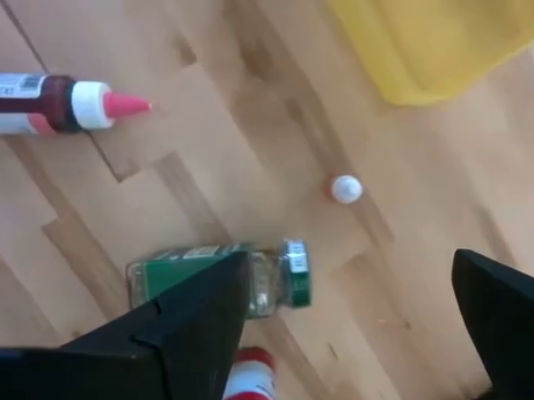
Q: Distance, please: fingertips to the tiny bottle at (x=8, y=103). Answer in mm.
A: Around 224 mm, I'd say.
Q: Move the end effector until it points at the yellow bin at (x=431, y=44) — how far in each direction, sideways and vertical in mm?
A: Approximately 55 mm right and 68 mm up.
Q: Determine if the end effector, advanced 70 mm along its pointing direction, would still be short of the yellow bin at (x=431, y=44).
A: Yes
